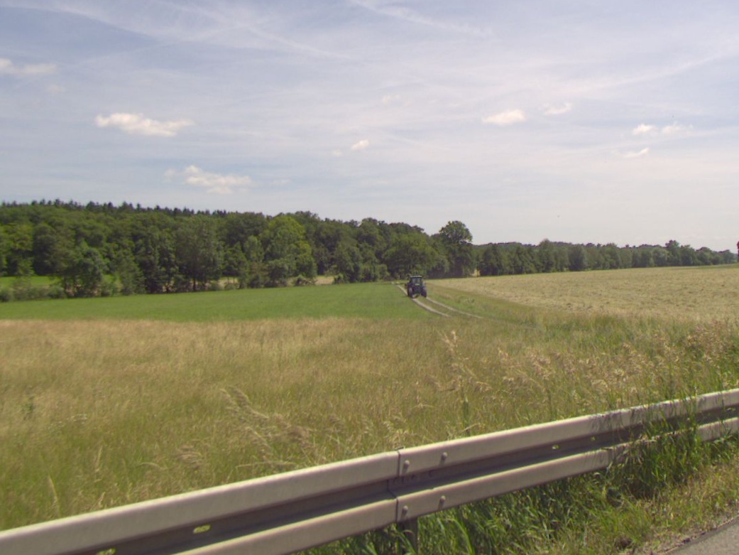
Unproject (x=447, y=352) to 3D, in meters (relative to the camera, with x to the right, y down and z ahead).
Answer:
(2.98, 2.72, 26.60)

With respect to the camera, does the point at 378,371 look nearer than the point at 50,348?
Yes

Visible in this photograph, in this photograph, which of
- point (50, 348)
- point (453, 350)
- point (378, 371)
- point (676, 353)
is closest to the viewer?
point (676, 353)

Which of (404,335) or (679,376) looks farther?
(404,335)

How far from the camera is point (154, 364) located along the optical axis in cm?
2534

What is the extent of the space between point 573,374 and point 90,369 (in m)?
17.8

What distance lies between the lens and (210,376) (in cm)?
2332

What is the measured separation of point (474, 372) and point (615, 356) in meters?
4.34

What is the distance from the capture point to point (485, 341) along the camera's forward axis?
104 feet

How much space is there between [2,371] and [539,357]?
19572 millimetres

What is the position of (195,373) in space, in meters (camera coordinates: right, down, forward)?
(-5.66, 3.01, 23.75)

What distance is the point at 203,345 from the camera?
33.1 metres

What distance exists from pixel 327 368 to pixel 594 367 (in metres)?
9.16

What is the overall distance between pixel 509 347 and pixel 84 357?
54.3ft

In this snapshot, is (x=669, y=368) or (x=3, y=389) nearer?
(x=669, y=368)

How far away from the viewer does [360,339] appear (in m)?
29.9

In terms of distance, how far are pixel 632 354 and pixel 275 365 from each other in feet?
39.1

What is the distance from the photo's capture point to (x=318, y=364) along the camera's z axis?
25.4m

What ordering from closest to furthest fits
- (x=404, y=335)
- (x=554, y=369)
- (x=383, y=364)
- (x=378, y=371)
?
(x=554, y=369)
(x=378, y=371)
(x=383, y=364)
(x=404, y=335)

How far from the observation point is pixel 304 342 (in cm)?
2939

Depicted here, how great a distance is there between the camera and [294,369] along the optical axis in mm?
23982

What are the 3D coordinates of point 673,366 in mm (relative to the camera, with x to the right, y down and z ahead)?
(7951, 2247, 18045)

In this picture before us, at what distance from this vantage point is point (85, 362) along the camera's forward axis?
27667 mm
